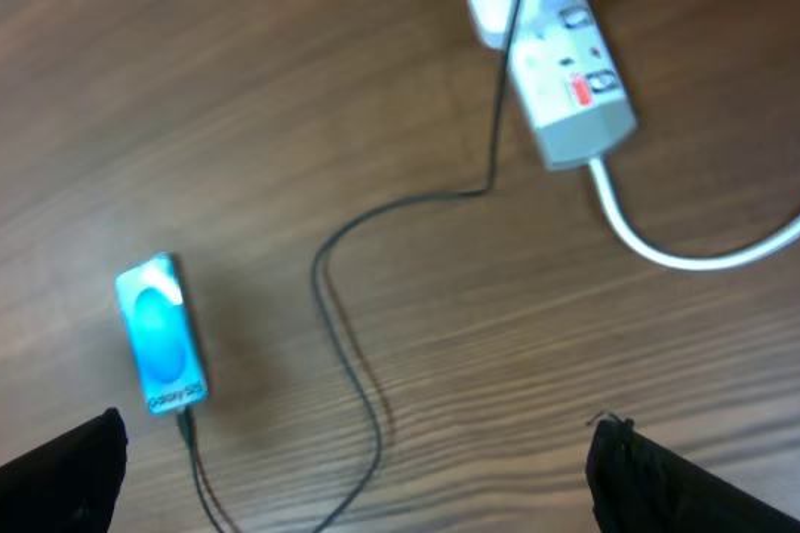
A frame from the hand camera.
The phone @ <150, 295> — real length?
Around 0.144 metres, longest side.
